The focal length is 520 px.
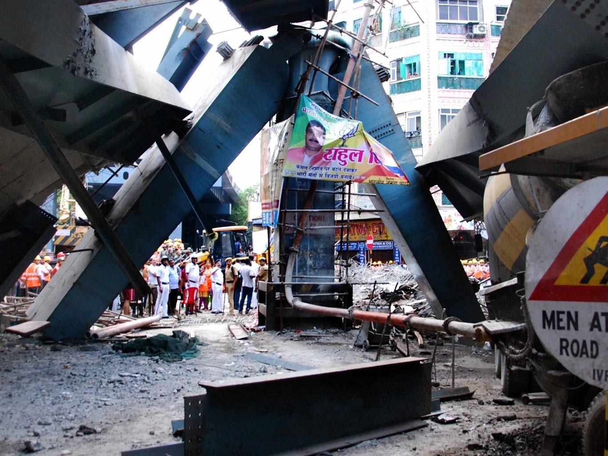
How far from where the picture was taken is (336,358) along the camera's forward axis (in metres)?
8.10

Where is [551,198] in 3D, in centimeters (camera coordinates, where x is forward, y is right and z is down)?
(394, 189, -22)

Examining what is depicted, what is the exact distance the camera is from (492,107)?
7.55m

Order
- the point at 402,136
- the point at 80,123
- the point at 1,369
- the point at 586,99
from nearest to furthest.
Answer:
the point at 586,99 < the point at 1,369 < the point at 80,123 < the point at 402,136

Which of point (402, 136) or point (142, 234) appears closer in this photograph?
point (142, 234)

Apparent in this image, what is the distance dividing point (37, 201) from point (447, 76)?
27220 millimetres

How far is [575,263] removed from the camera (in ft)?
7.12

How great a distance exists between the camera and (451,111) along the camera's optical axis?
3131 cm

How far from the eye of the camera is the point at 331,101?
36.9 feet

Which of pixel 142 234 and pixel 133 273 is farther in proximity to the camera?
pixel 142 234

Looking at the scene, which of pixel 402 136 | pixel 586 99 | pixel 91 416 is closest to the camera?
pixel 586 99

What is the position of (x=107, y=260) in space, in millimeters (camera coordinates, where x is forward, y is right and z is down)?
(8709, -3228, 532)

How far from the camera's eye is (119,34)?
778 cm

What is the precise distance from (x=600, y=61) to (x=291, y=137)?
548cm

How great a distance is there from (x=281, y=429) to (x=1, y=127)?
567 cm

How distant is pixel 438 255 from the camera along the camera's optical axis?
10478mm

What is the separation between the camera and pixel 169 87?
875cm

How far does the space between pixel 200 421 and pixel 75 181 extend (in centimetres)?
352

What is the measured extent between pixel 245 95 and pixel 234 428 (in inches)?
288

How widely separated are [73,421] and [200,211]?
183 inches

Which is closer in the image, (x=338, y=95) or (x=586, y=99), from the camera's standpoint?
(x=586, y=99)

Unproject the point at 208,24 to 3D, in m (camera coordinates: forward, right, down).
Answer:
(10.74, -1.95, -4.15)

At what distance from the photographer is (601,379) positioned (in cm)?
203
